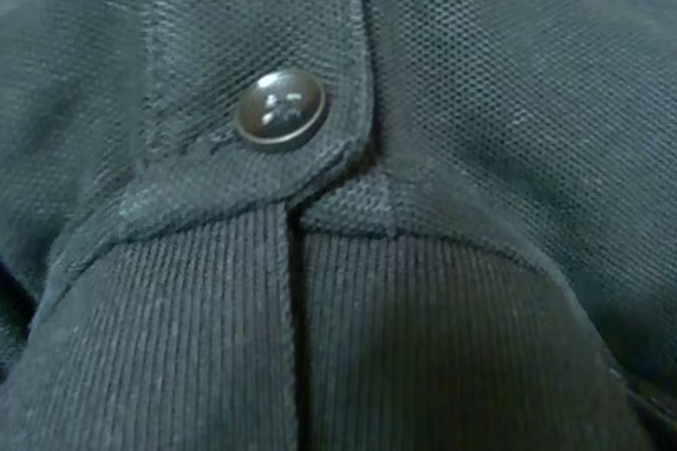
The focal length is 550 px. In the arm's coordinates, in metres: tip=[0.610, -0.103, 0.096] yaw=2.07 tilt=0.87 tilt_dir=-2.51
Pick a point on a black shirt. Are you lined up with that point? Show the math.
Black shirt: pixel (473, 272)
Spot straight below the gripper: (327, 394)
Offset right in the image: about 0.024 m
Offset up in the image: about 0.012 m
Image right, in the arm's axes = (cos(yaw), sin(yaw)) = (cos(2.07), sin(2.07)) = (-0.479, 0.878)
Image up, in the arm's axes = (-sin(yaw), cos(yaw)) = (-0.878, -0.479)
Move = offset right * image right + offset up * image up = 0.024 * (-0.479, 0.878) + 0.012 * (-0.878, -0.479) = (-0.022, 0.015) m
Goal = tip + move = (0.610, -0.103) + (-0.022, 0.015) = (0.588, -0.088) m
Distance to move = sqrt((-0.022)^2 + 0.015^2) = 0.027 m
Lined up (within 0.02 m)? 0.027 >= 0.02, so no
